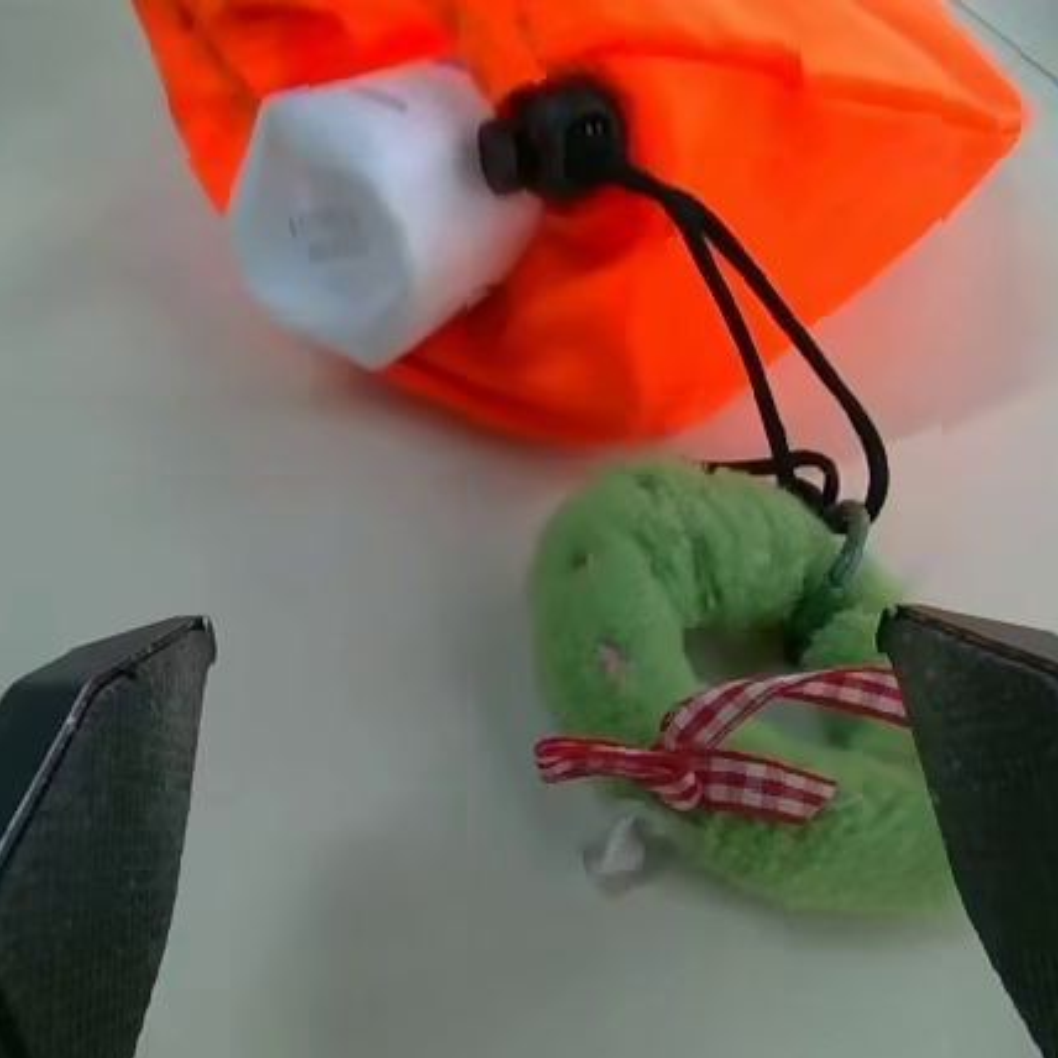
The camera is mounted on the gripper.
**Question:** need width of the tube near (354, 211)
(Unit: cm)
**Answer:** About 4.4 cm.

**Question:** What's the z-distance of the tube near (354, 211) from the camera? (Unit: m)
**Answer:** Somewhere near 0.145 m.

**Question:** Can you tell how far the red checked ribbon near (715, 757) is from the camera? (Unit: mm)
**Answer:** 123 mm or so.

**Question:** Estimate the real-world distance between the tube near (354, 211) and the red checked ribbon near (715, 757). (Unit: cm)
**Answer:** 9.3 cm or so.

